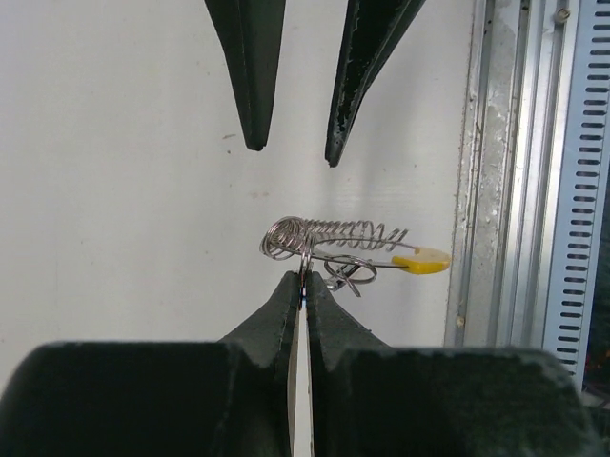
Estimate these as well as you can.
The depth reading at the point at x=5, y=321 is 46.0 cm.
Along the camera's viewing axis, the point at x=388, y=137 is 36.3 cm out.
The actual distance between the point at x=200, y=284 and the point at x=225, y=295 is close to 3.1 cm.
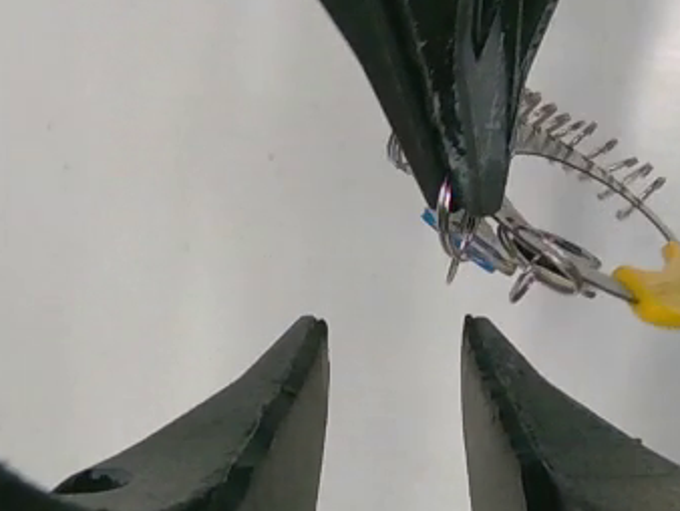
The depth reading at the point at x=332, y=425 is 46.4 cm.
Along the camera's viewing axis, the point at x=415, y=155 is 14.6 cm out.
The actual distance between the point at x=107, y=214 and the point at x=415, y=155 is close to 38.8 cm.
